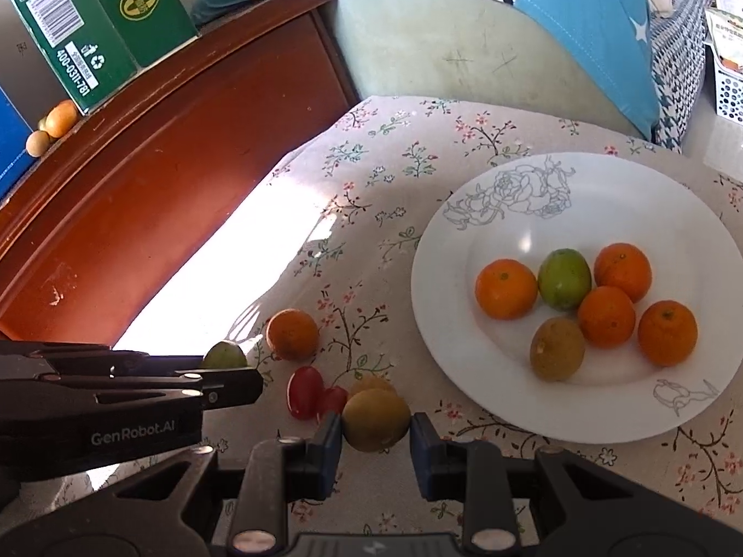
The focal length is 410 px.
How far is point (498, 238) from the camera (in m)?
0.245
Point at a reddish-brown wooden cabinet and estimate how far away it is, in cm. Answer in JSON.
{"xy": [160, 178], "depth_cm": 31.4}
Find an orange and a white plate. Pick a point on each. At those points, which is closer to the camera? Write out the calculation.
Orange: pixel (292, 335), depth ≈ 23.8 cm
White plate: pixel (508, 378), depth ≈ 18.9 cm
Depths: 18.9 < 23.8
Closer: white plate
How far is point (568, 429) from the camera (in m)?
0.161
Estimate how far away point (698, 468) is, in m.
0.138
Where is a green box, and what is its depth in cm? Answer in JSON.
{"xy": [100, 30], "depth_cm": 19.5}
